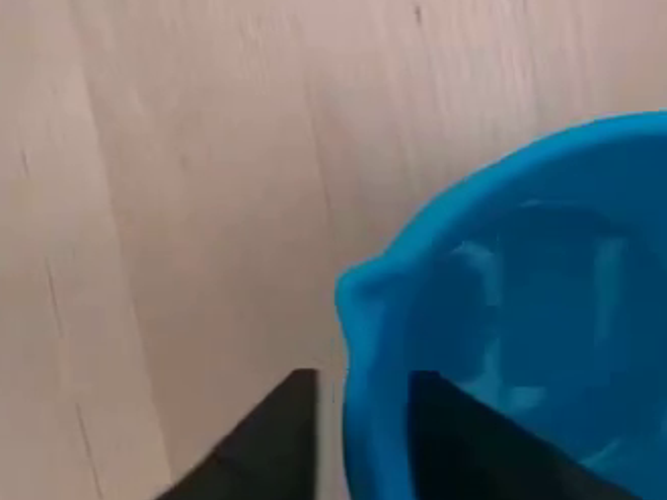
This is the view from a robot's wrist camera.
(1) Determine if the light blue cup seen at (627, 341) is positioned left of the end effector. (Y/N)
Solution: N
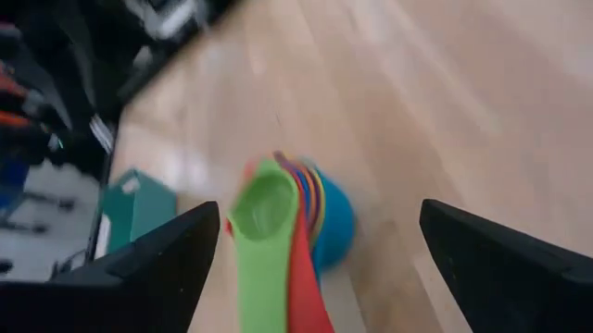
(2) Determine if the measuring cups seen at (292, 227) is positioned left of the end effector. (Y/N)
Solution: Y
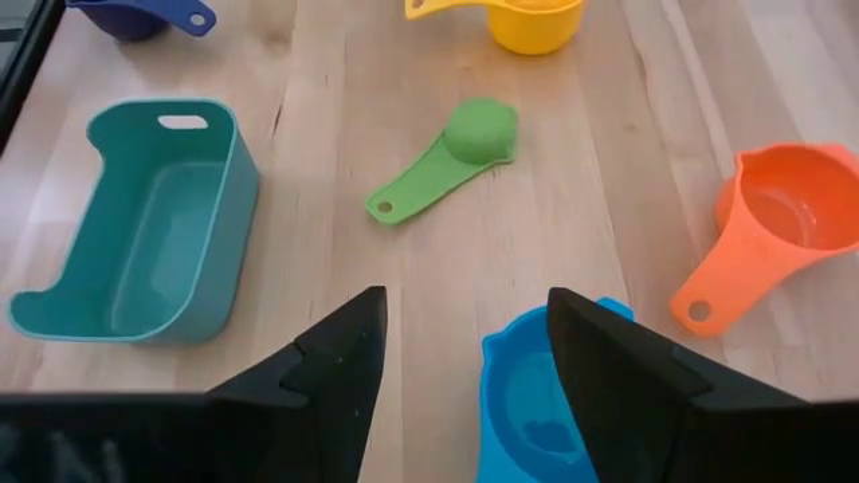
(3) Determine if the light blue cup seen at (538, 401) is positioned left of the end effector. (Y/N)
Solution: N
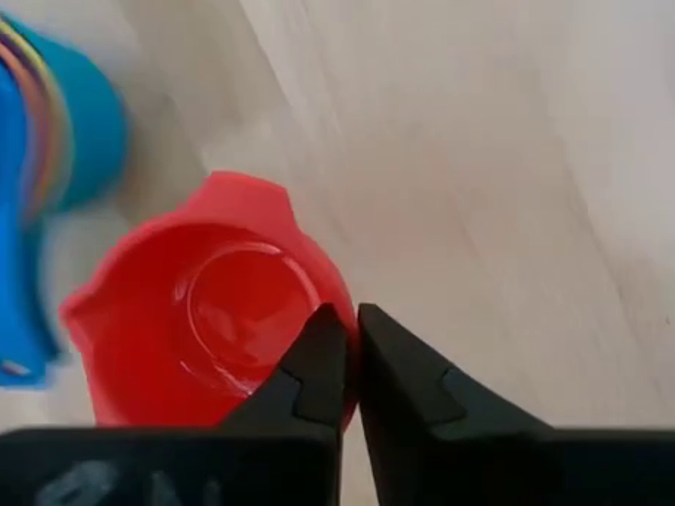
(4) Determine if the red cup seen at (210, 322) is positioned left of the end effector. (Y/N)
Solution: Y
